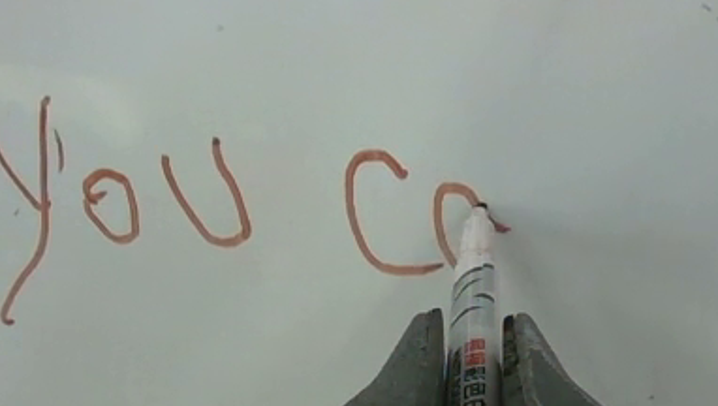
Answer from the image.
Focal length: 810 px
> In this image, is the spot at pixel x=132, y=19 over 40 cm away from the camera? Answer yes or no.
No
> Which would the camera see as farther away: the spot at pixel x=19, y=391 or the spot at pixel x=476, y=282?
The spot at pixel x=19, y=391
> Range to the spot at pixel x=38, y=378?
27.4 cm
